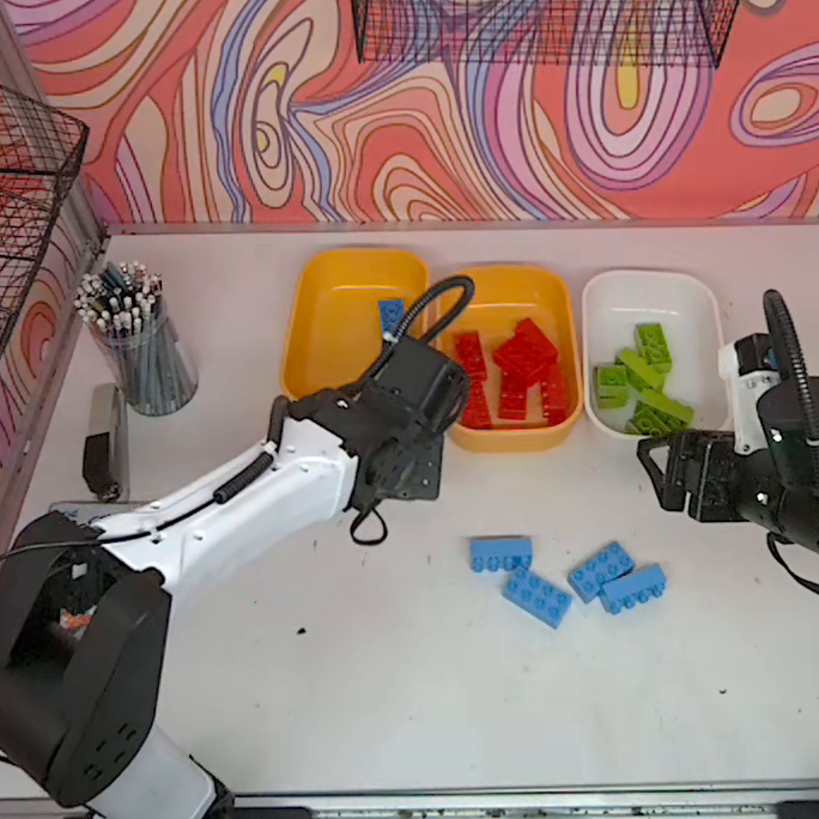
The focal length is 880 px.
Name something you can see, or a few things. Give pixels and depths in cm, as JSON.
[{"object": "red lego brick", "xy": [557, 395], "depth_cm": 104.1}, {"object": "cup of pencils", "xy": [122, 307], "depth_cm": 91.5}]
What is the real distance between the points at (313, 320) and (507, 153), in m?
0.35
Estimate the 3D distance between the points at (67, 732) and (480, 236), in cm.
93.0
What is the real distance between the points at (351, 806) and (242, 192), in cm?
79.6
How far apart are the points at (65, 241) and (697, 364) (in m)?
0.88
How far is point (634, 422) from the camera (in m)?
1.01
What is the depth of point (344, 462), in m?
0.59
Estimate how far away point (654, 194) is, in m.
1.26
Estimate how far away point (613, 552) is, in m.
0.91
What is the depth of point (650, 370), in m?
1.05
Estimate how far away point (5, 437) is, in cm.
105.8
